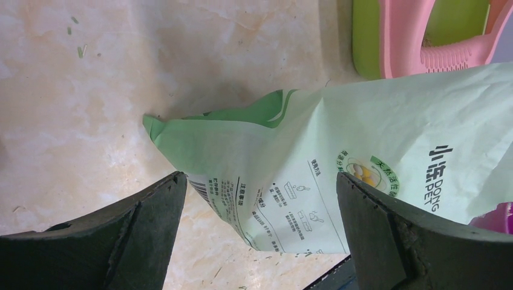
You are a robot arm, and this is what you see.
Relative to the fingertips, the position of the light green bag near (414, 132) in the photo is higher.
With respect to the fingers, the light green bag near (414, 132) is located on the right.
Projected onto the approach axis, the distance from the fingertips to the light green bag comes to 2.7 cm.
